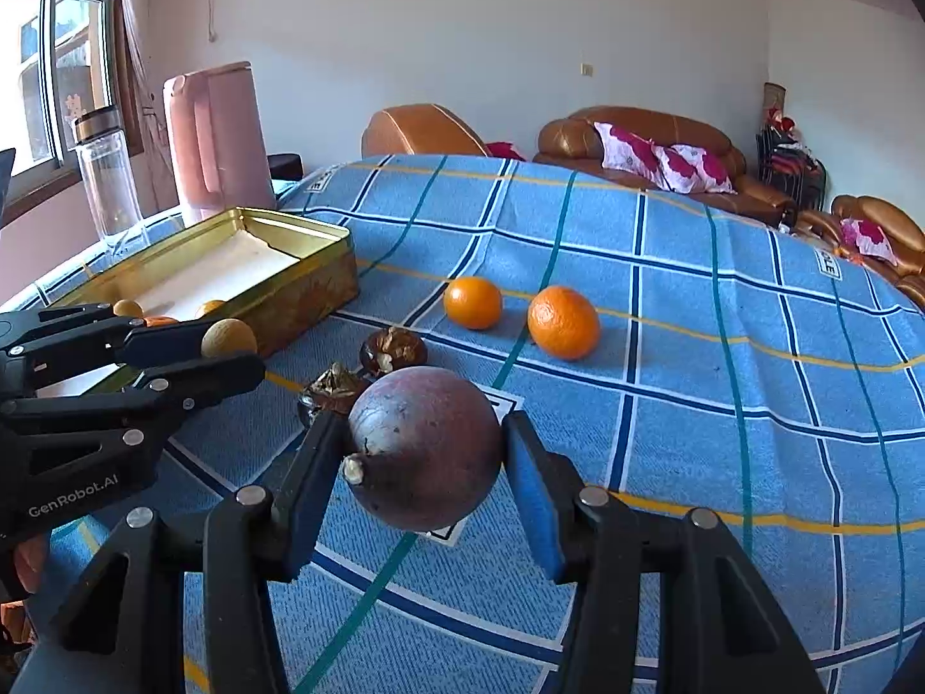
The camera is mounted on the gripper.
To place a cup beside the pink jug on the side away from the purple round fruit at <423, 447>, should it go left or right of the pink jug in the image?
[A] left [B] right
A

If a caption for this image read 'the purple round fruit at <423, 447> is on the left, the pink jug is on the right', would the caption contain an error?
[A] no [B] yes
B

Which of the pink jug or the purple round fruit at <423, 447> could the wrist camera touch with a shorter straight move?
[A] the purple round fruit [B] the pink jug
A

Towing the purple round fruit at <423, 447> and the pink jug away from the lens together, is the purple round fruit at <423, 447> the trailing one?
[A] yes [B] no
A

